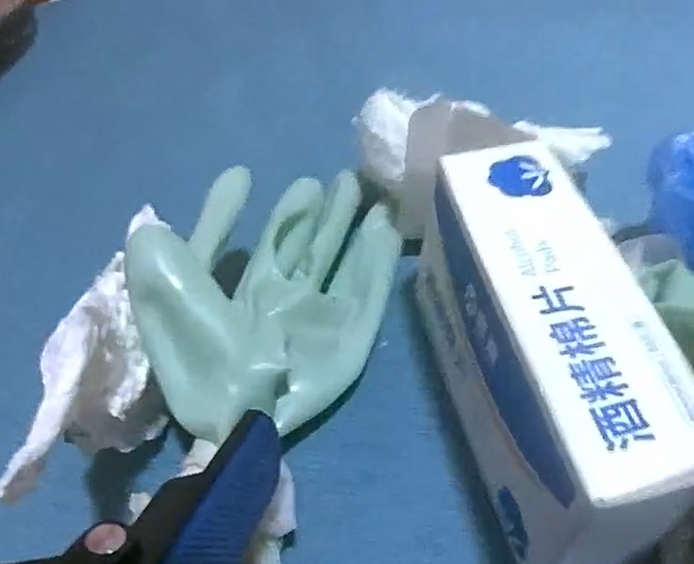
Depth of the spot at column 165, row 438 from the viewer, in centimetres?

~17.5 centimetres.

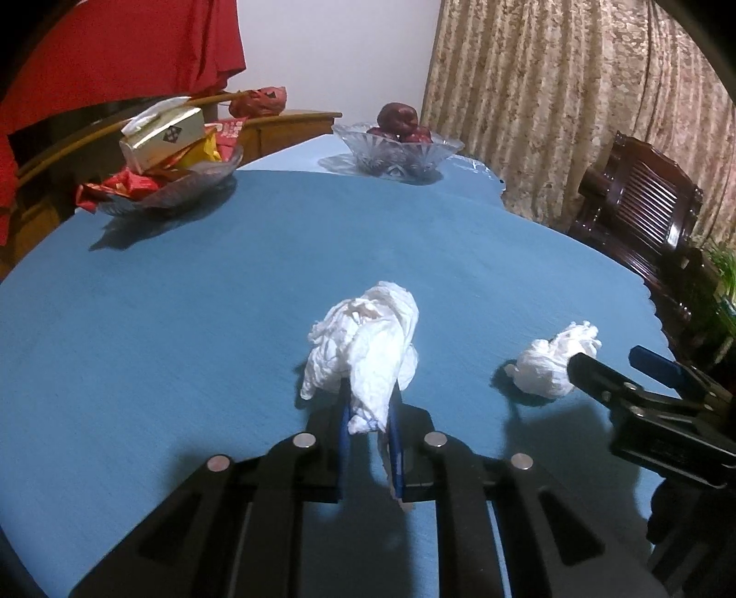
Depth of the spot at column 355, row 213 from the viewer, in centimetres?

~35.4 centimetres.

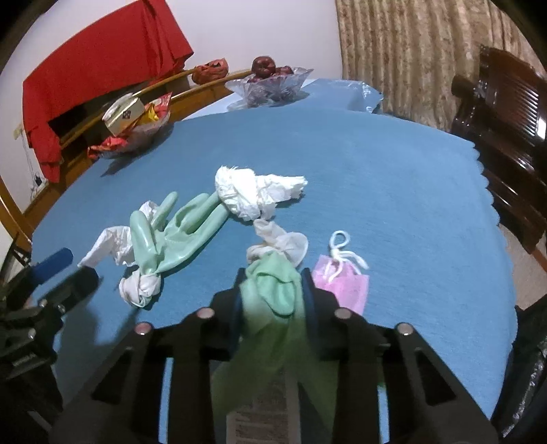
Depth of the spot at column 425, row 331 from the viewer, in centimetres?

~10.7 centimetres.

